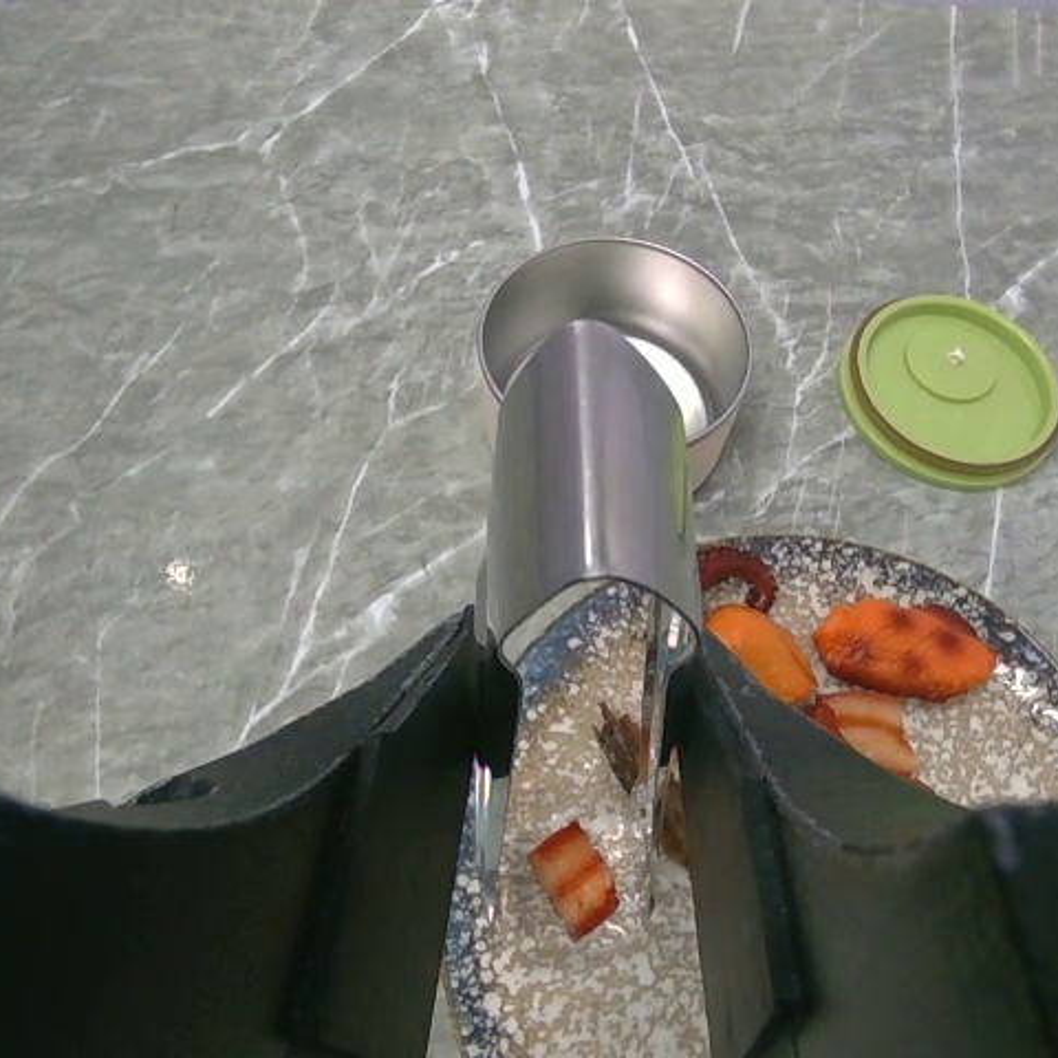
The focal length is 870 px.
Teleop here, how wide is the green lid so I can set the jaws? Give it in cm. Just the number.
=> 10.9
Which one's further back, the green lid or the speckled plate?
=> green lid
